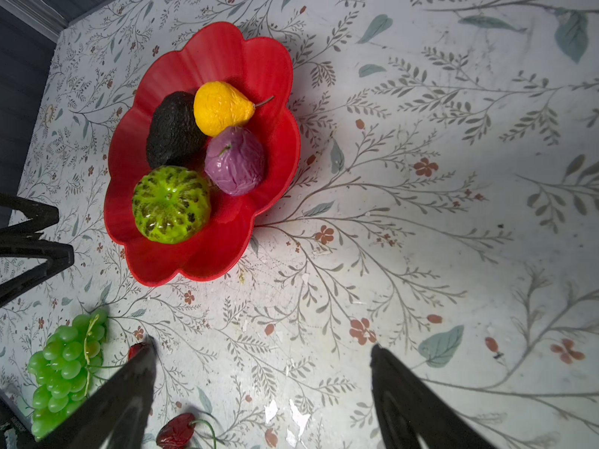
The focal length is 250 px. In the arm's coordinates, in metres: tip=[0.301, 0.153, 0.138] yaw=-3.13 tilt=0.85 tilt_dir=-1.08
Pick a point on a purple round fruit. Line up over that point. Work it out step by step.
Purple round fruit: at (236, 155)
Where the gripper would land: (336, 323)
Error right in the image: about -0.057 m
Error up in the image: about 0.124 m
Image right, in the arm's axes = (cos(yaw), sin(yaw)) = (cos(-3.13), sin(-3.13)) = (-1.000, -0.012)
Image up, in the arm's axes = (-sin(yaw), cos(yaw)) = (0.012, -1.000)
Move = error right * image right + error up * image up = -0.057 * (-1.000, -0.012) + 0.124 * (0.012, -1.000) = (0.058, -0.123) m
New position = tip + move = (0.301, 0.153) + (0.058, -0.123) = (0.359, 0.030) m
Length of the move = sqrt(0.058^2 + (-0.123)^2) = 0.136 m
Lined up to begin with (within 0.02 m)? 0.136 >= 0.02, so no
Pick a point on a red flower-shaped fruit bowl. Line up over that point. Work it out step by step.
Red flower-shaped fruit bowl: at (251, 63)
Where the gripper would land: (336, 323)
Error right in the image: about -0.054 m
Error up in the image: about 0.226 m
Image right, in the arm's axes = (cos(yaw), sin(yaw)) = (cos(-3.13), sin(-3.13)) = (-1.000, -0.012)
Image up, in the arm's axes = (-sin(yaw), cos(yaw)) = (0.012, -1.000)
Move = error right * image right + error up * image up = -0.054 * (-1.000, -0.012) + 0.226 * (0.012, -1.000) = (0.057, -0.225) m
New position = tip + move = (0.301, 0.153) + (0.057, -0.225) = (0.358, -0.072) m
Length of the move = sqrt(0.057^2 + (-0.225)^2) = 0.232 m
Lined up to begin with (within 0.02 m)? 0.232 >= 0.02, so no
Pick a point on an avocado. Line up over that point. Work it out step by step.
Avocado: at (176, 137)
Where the gripper would land: (336, 323)
Error right in the image: about -0.141 m
Error up in the image: about 0.171 m
Image right, in the arm's axes = (cos(yaw), sin(yaw)) = (cos(-3.13), sin(-3.13)) = (-1.000, -0.012)
Image up, in the arm's axes = (-sin(yaw), cos(yaw)) = (0.012, -1.000)
Move = error right * image right + error up * image up = -0.141 * (-1.000, -0.012) + 0.171 * (0.012, -1.000) = (0.143, -0.169) m
New position = tip + move = (0.301, 0.153) + (0.143, -0.169) = (0.444, -0.016) m
Length of the move = sqrt(0.143^2 + (-0.169)^2) = 0.221 m
Lined up to begin with (within 0.02 m)? 0.221 >= 0.02, so no
